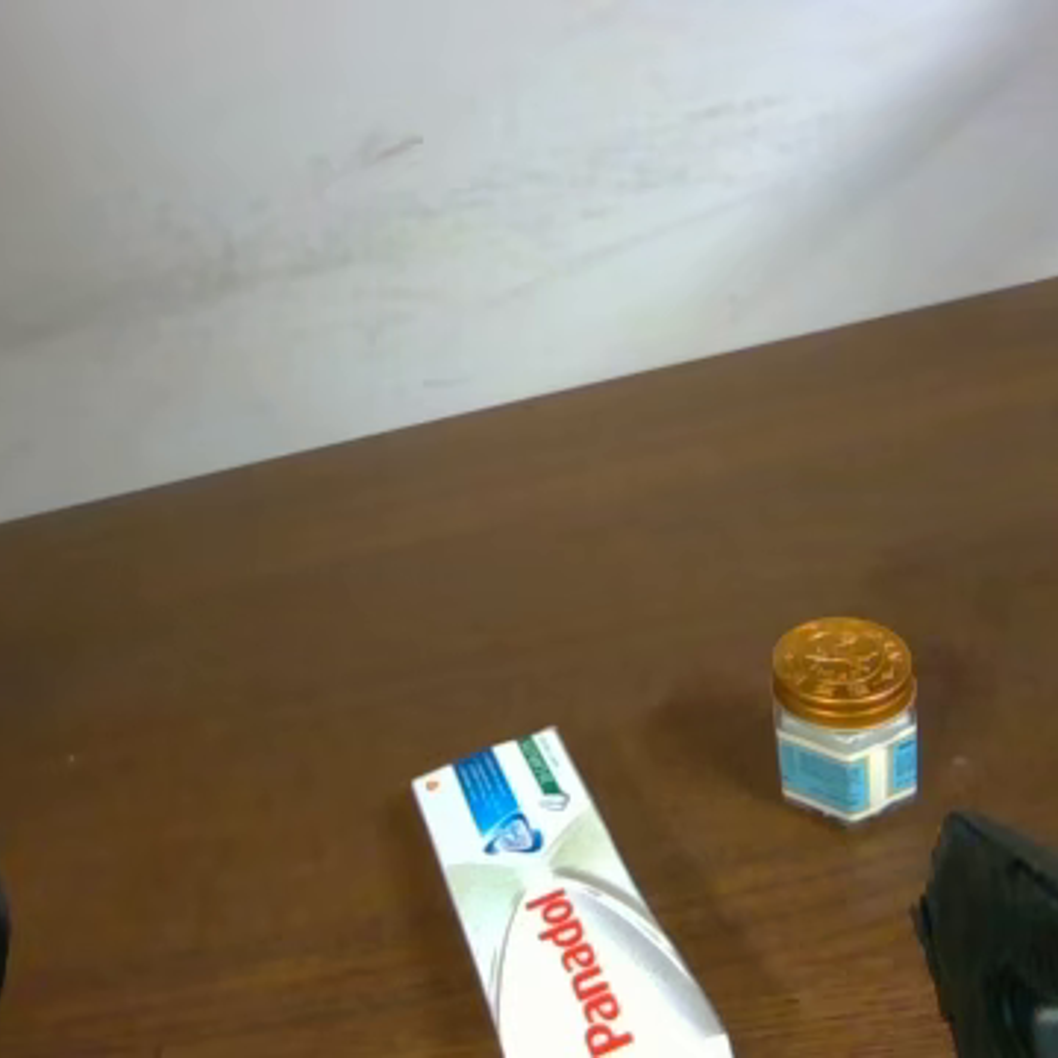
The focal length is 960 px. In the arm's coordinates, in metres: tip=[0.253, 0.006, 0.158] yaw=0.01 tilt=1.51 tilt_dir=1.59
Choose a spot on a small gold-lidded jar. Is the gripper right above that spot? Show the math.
Small gold-lidded jar: at (839, 659)
Spot straight below the gripper: below the picture
Error right in the picture ≈ 0.083 m
Error up in the picture ≈ 0.156 m
Picture right, in the arm's axes = (cos(yaw), sin(yaw)) = (cos(0.01), sin(0.01)) = (1.000, 0.010)
Picture up, in the arm's axes = (-sin(yaw), cos(yaw)) = (-0.010, 1.000)
Move = error right × picture right + error up × picture up = 0.083 × (1.000, 0.010) + 0.156 × (-0.010, 1.000) = (0.081, 0.157) m
New position = tip + move = (0.253, 0.006) + (0.081, 0.157) = (0.334, 0.163) m
Length of the move = √(0.081² + 0.157²) = 0.177 m
Lined up (within 0.02 m)? 0.177 ≥ 0.02, so no
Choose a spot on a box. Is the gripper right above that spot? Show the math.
Box: at (592, 988)
Spot straight below the gripper: below the picture
Error right in the picture ≈ -0.002 m
Error up in the picture ≈ 0.081 m
Picture right, in the arm's axes = (cos(yaw), sin(yaw)) = (cos(0.01), sin(0.01)) = (1.000, 0.010)
Picture up, in the arm's axes = (-sin(yaw), cos(yaw)) = (-0.010, 1.000)
Move = error right × picture right + error up × picture up = -0.002 × (1.000, 0.010) + 0.081 × (-0.010, 1.000) = (-0.003, 0.081) m
New position = tip + move = (0.253, 0.006) + (-0.003, 0.081) = (0.250, 0.087) m
Length of the move = √((-0.003)² + 0.081²) = 0.081 m
Lined up (within 0.02 m)? 0.081 ≥ 0.02, so no
